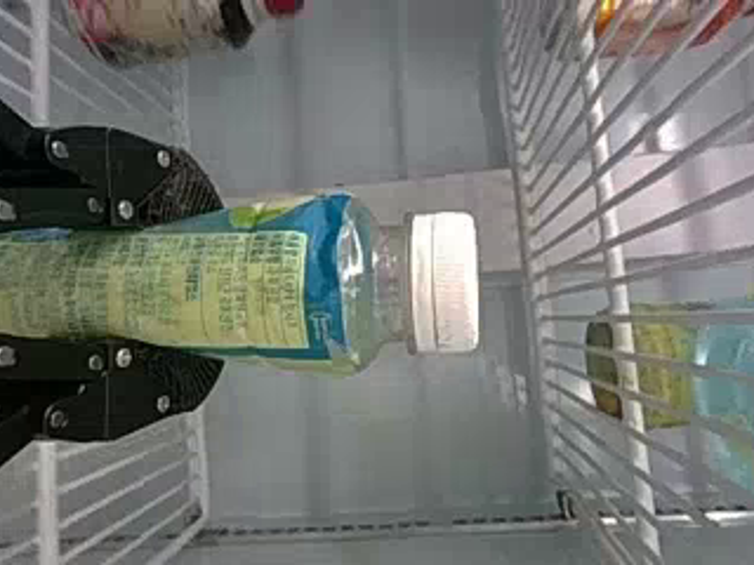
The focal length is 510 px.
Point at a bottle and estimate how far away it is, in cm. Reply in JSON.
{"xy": [283, 286], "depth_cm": 13.2}
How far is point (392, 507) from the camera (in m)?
0.407
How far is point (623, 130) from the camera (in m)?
0.433
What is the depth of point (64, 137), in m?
0.116
